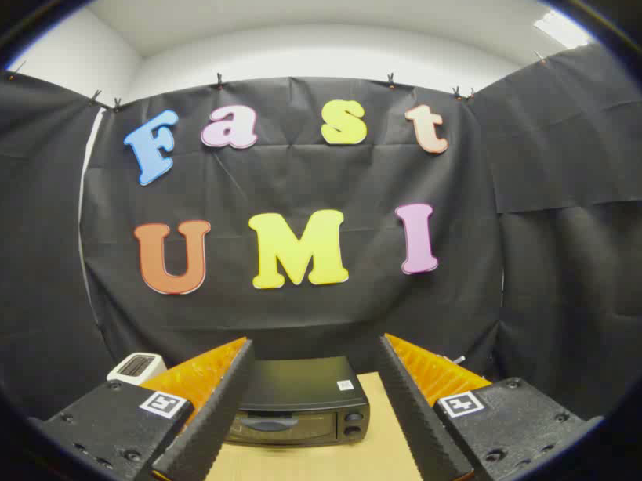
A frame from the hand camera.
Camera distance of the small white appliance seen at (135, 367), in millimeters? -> About 488 mm
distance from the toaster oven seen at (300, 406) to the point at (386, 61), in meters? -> About 1.867 m
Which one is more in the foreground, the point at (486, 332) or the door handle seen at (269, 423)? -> The door handle seen at (269, 423)
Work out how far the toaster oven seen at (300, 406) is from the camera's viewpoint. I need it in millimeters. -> About 375 mm
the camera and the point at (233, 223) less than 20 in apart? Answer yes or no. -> No
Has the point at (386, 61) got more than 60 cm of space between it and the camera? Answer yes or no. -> Yes
